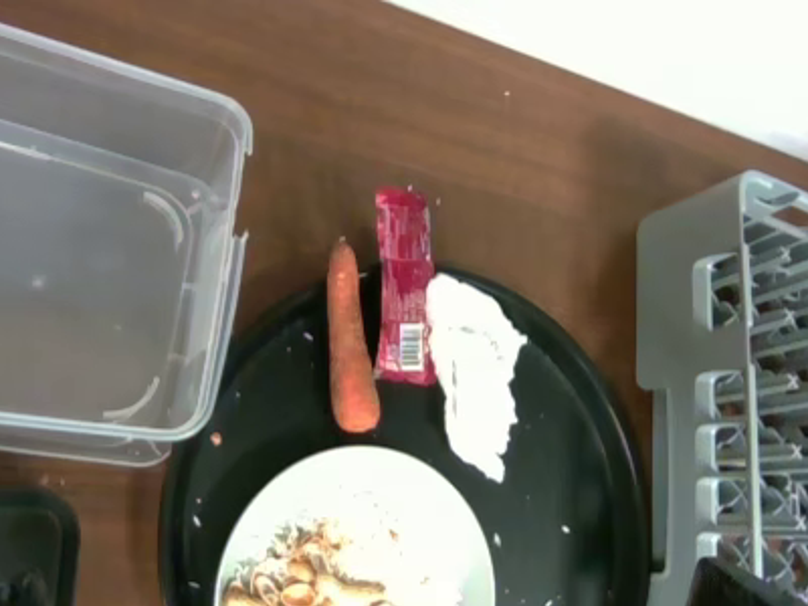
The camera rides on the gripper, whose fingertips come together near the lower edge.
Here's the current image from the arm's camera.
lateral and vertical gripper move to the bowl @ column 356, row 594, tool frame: left: 0.4 inches and down: 9.2 inches
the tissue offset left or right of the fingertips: right: 3.0 inches
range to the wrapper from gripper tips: 14.3 inches
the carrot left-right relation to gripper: left
